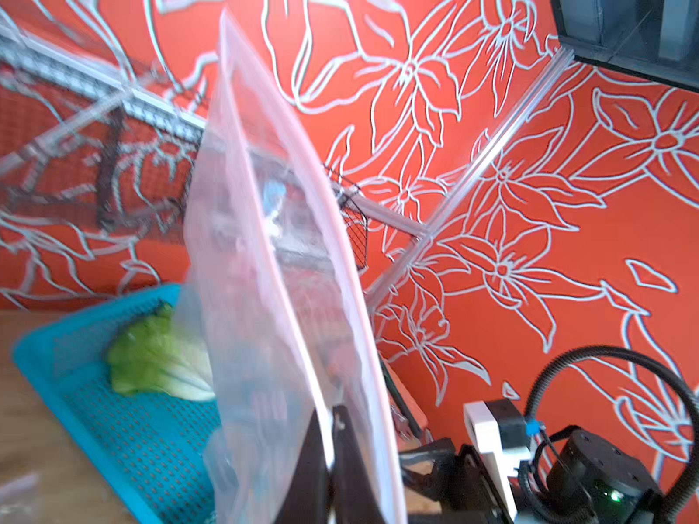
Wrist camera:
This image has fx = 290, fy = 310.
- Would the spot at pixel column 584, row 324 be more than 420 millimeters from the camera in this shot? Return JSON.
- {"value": true}
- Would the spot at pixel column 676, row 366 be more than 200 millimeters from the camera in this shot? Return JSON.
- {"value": true}
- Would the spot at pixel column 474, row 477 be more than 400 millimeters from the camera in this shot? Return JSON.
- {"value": false}
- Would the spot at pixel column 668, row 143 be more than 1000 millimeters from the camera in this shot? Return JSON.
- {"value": false}
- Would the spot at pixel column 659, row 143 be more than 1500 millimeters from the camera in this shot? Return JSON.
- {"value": false}
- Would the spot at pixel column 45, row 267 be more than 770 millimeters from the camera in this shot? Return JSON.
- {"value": false}
